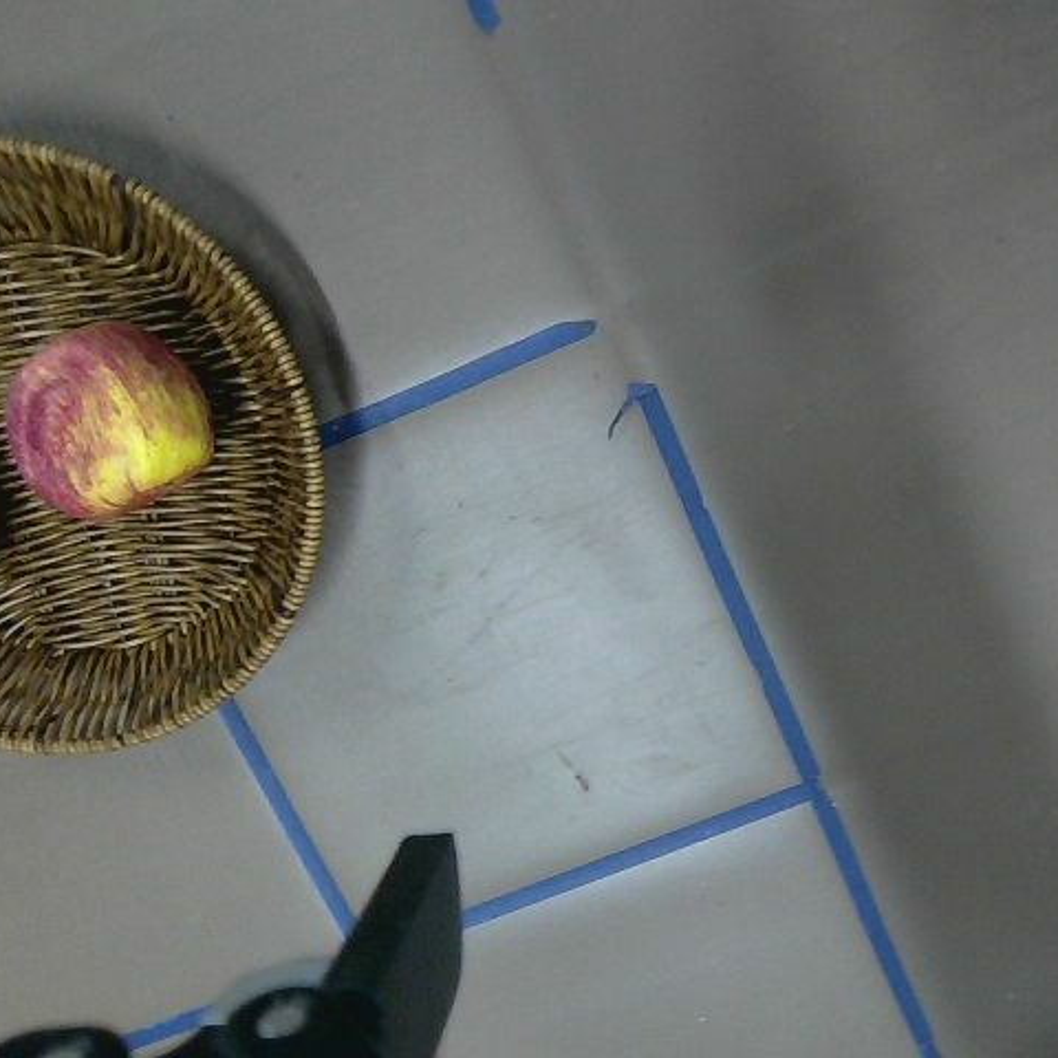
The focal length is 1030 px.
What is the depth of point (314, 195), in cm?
42.2
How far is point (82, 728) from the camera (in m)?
0.449
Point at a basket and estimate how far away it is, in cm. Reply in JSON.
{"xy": [109, 633], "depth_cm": 46.5}
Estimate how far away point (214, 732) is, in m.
0.483
